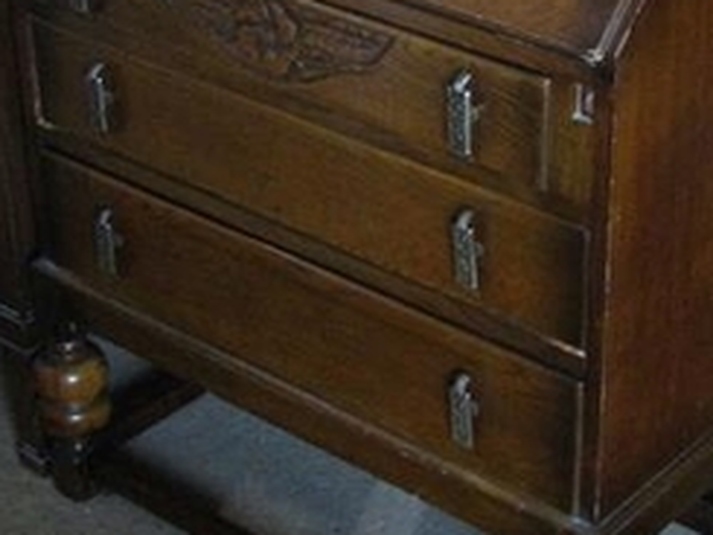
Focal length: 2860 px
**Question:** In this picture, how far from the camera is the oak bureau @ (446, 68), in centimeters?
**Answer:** About 254.2 cm.

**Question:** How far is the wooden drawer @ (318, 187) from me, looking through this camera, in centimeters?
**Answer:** About 274.0 cm.

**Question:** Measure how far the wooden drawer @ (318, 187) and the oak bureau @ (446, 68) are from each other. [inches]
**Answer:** About 10.1 in.

